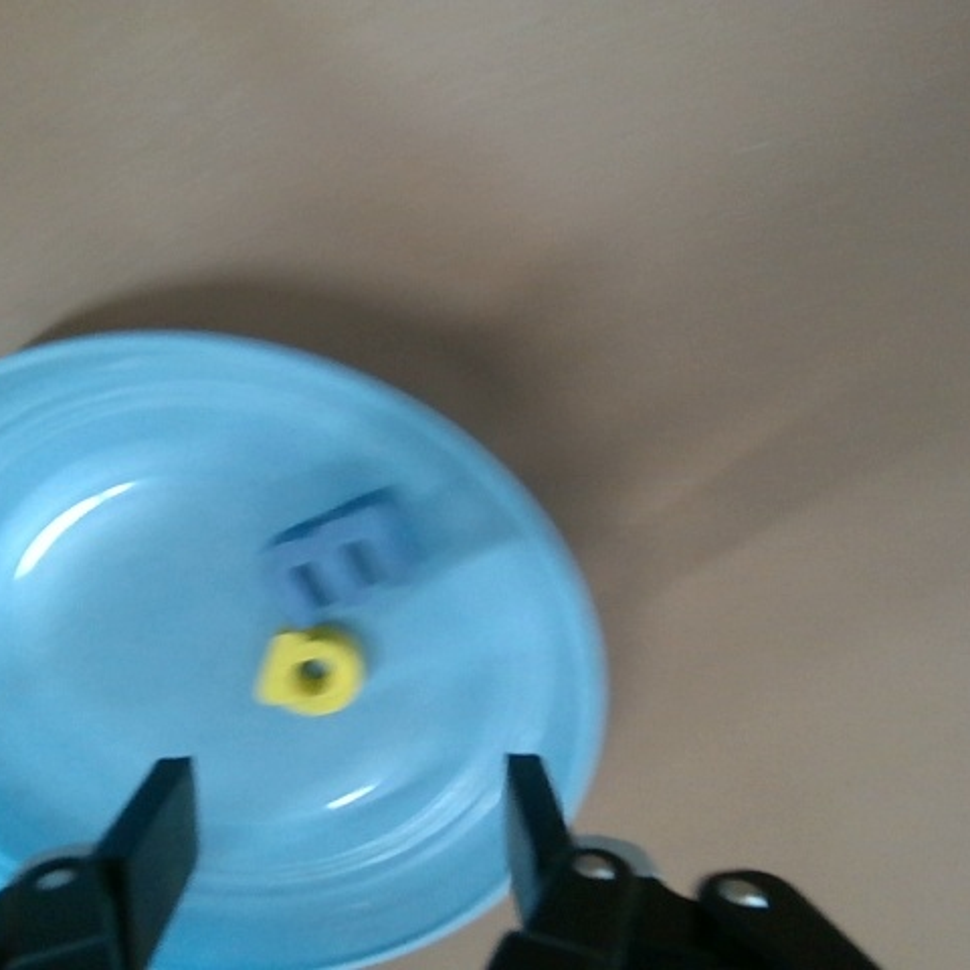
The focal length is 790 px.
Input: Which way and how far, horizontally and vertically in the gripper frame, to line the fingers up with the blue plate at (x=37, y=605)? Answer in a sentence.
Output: To center the blue plate at (x=37, y=605) on the tool axis, the gripper moves 85 millimeters left and 29 millimeters up.
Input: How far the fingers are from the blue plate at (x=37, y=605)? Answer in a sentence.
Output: The Euclidean distance from the gripper fingertips to the blue plate at (x=37, y=605) is 100 millimeters.
